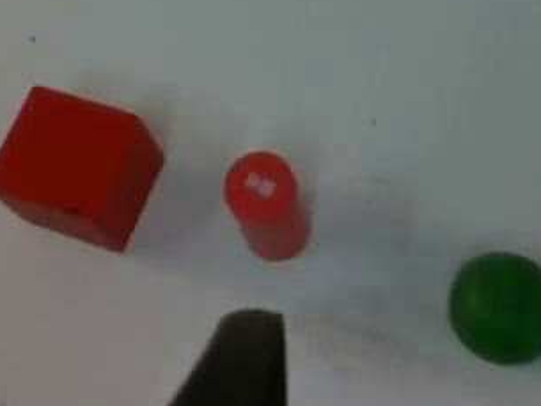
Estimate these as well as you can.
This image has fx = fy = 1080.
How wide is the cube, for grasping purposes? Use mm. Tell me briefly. It measures about 64 mm.
